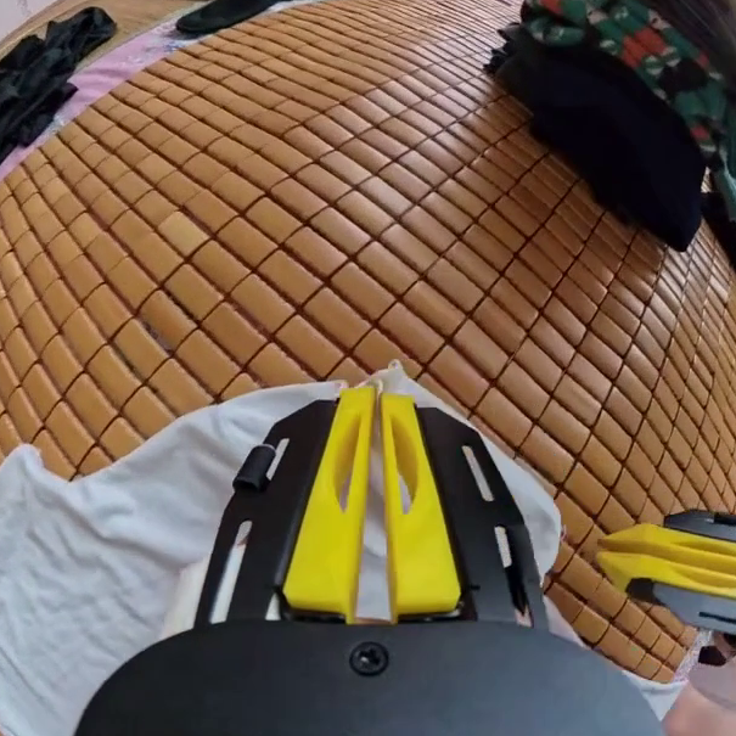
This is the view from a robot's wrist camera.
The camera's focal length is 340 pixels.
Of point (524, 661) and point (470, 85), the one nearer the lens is point (524, 661).
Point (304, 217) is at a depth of 24.4 centimetres.
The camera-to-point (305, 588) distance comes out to 5.9 centimetres.
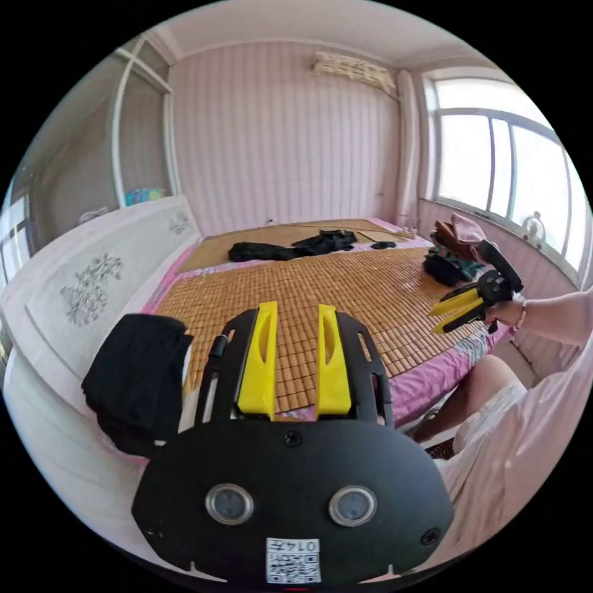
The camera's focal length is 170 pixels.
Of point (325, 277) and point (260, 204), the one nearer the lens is point (325, 277).
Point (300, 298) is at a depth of 80.6 centimetres.
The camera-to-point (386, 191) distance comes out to 211.9 centimetres.
